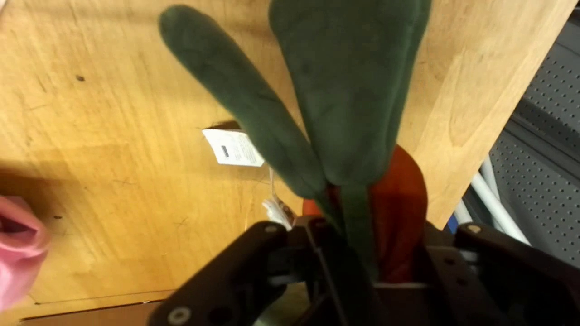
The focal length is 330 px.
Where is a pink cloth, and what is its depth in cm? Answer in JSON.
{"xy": [25, 238], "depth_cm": 21.7}
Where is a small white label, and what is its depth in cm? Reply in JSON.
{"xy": [232, 146], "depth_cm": 25.4}
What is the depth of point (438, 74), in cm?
23.9
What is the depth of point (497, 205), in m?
0.86
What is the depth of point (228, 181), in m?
0.28
